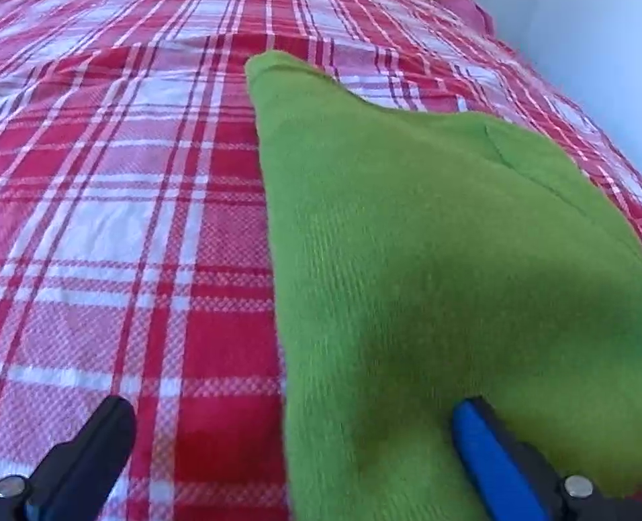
From where the camera is, is point (x=203, y=389) the more distant one compared to point (x=174, y=45)? Reply YES or NO.
NO
Say whether point (x=337, y=344) sits closer to the lens than point (x=162, y=219) does. Reply YES or NO.
YES
Identify the one closer to the camera: point (x=365, y=258) or point (x=340, y=1).
point (x=365, y=258)
What's the camera depth reading for point (x=165, y=494)? A rough figure will do.
roughly 109 millimeters
Give the 3D distance separating point (x=174, y=45) and point (x=365, y=258). A rough figure will do.
roughly 340 millimeters
